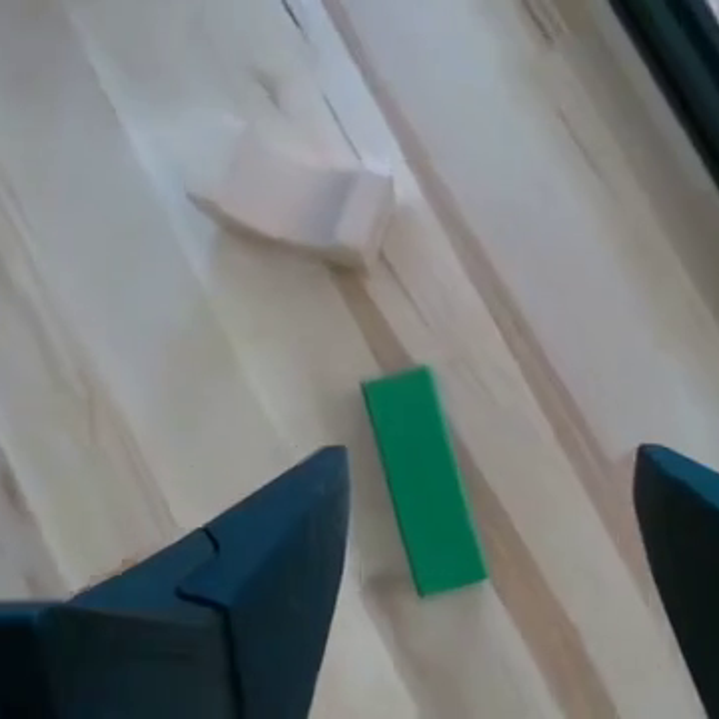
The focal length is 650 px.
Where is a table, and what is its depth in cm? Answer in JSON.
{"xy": [24, 360], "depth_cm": 23.8}
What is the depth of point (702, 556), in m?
0.084
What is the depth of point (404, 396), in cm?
22.3
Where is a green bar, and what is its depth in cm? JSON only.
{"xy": [424, 480], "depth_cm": 22.0}
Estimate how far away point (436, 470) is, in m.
0.220
